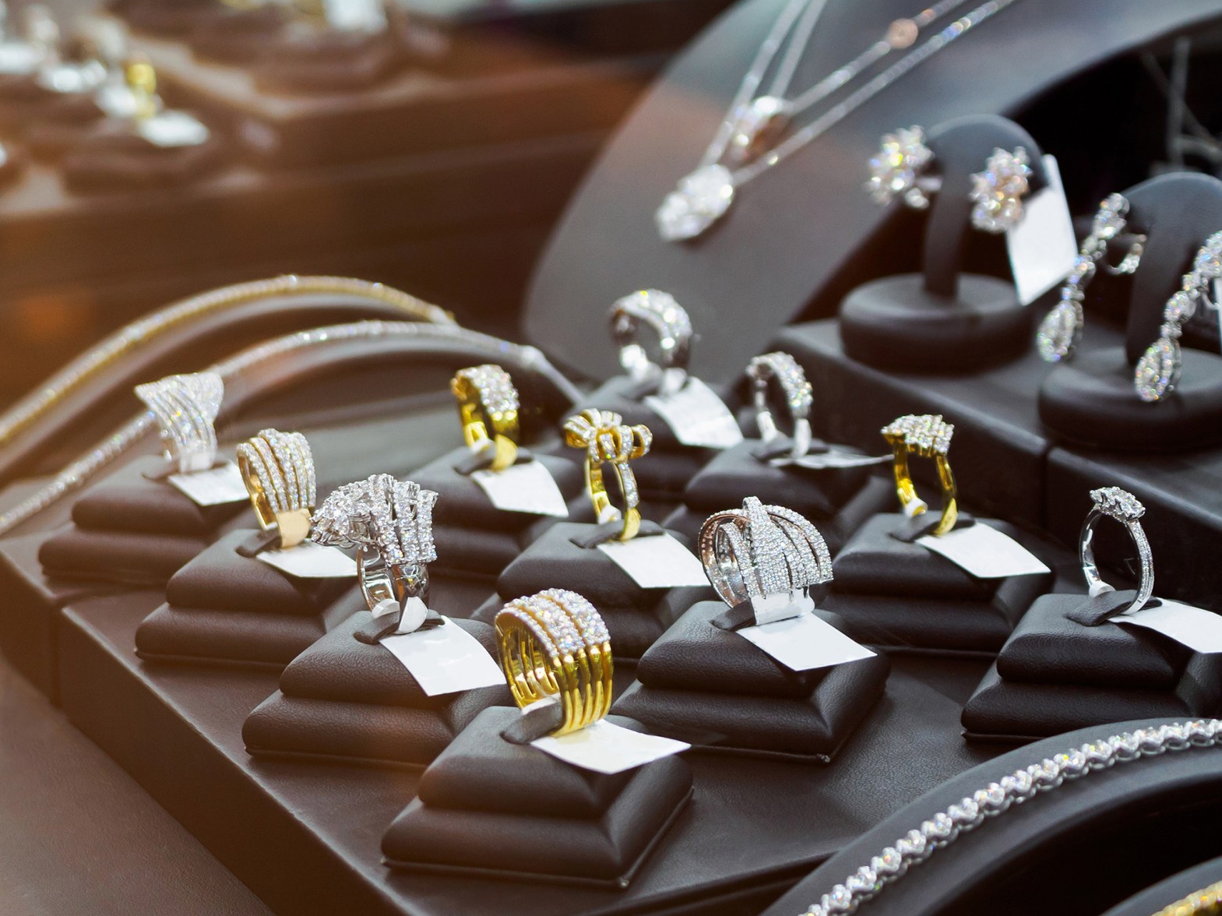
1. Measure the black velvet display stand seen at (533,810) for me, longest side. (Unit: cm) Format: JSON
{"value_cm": 4.6}
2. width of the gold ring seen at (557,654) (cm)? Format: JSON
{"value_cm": 2.2}
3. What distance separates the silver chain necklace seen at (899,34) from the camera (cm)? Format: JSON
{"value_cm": 75.1}
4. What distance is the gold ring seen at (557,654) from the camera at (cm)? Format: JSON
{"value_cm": 46.8}
